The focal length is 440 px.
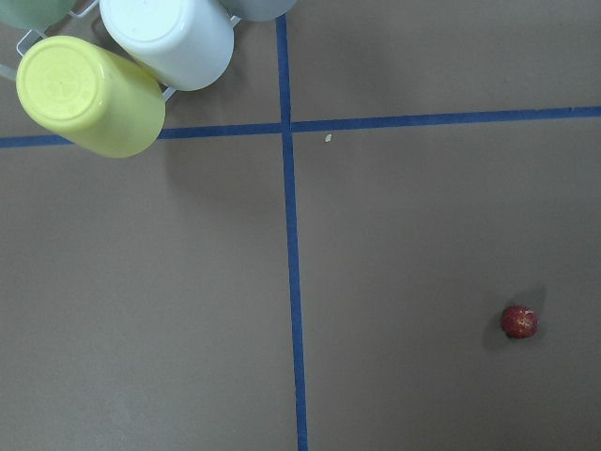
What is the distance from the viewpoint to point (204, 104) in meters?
0.411

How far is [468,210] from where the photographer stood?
0.412 metres

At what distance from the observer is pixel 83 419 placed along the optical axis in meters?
0.436

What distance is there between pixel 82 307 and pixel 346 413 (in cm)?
27.9

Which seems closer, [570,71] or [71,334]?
[570,71]

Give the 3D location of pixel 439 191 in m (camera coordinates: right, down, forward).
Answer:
(0.130, -0.035, 0.411)

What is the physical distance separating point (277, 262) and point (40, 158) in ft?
0.812

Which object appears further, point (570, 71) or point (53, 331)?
point (53, 331)

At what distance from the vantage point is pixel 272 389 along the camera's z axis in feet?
1.407

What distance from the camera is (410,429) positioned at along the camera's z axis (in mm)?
429

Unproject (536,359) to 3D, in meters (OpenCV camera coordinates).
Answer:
(0.227, 0.127, 0.421)

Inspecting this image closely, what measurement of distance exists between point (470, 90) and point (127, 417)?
0.458m

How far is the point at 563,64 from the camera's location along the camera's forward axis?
40.0 cm

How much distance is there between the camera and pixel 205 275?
16.62 inches

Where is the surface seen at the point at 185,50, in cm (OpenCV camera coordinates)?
(-7.1, -11.0, 27.0)

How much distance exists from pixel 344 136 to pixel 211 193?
0.136 metres

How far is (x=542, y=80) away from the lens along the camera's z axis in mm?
402

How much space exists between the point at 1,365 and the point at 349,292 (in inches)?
13.94

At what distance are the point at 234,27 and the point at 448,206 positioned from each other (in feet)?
0.853

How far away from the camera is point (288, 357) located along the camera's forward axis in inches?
16.78
